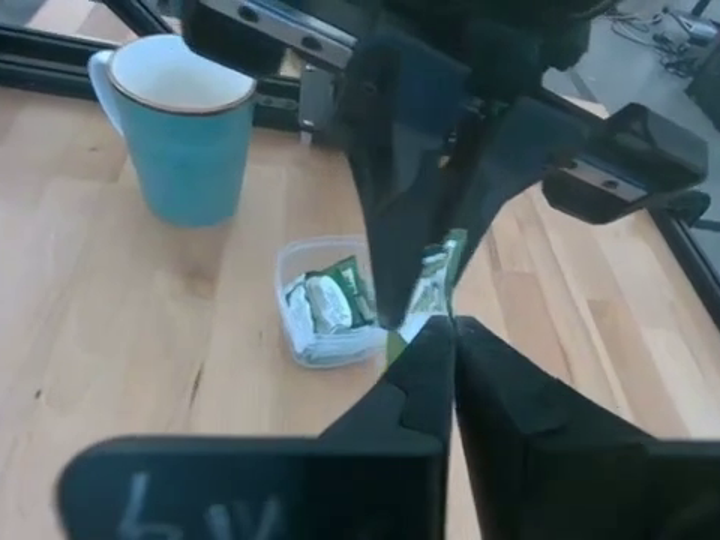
A string stretched from pixel (597, 371) to the cup at (185, 143) would measure 37.2 centimetres.
A string stretched from pixel (12, 26) to pixel (335, 63) would measure 49.7 centimetres.
A string stretched from pixel (675, 135) to pixel (21, 60) would measure 56.2 centimetres.
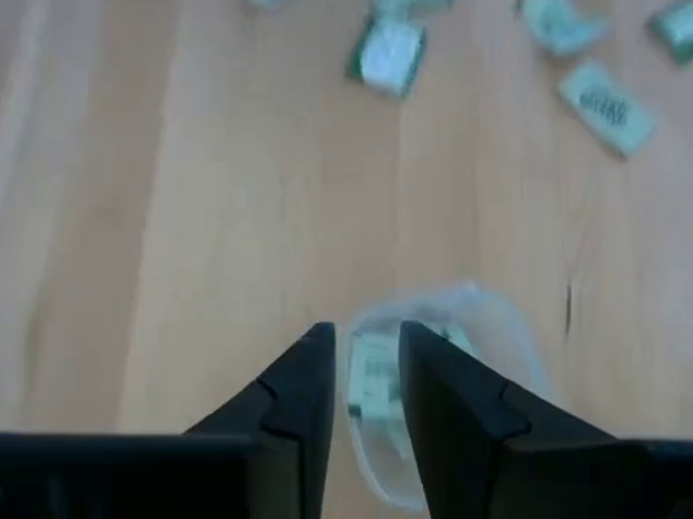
A string stretched from pixel (109, 271) to the cup at (507, 345) would measure 21.6 centimetres.
A string stretched from pixel (351, 100) to pixel (173, 74) would measure 10.8 centimetres.
A string stretched from pixel (523, 332) to pixel (612, 97) would measure 16.1 centimetres.
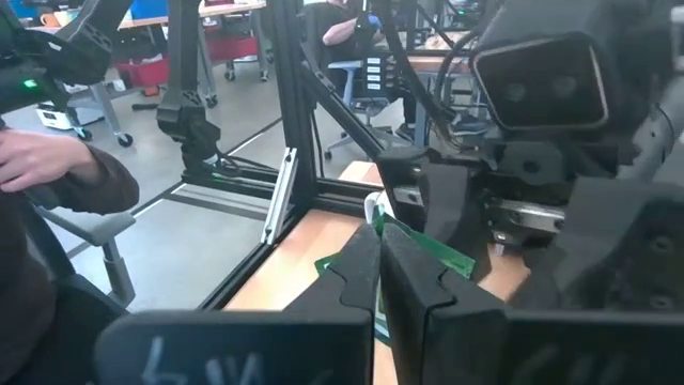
A string stretched from pixel (277, 29) to pixel (557, 123) would measure 43.1 centimetres.
A string stretched from pixel (472, 246) to pixel (323, 188) would measure 46.6 centimetres.
A string stretched from pixel (518, 196) to pixel (301, 117) would measure 41.5 centimetres.
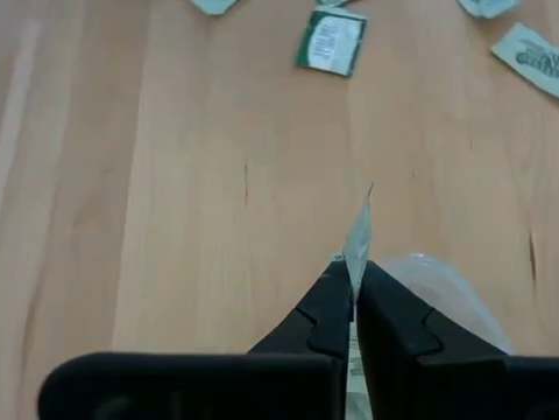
A string stretched from the cup at (440, 293) to pixel (482, 110) would measure 12.0 centimetres.
A string stretched from pixel (351, 275) to pixel (522, 183) would measure 17.6 centimetres.
A string stretched from pixel (516, 263) to pixel (234, 177) would measure 17.0 centimetres.
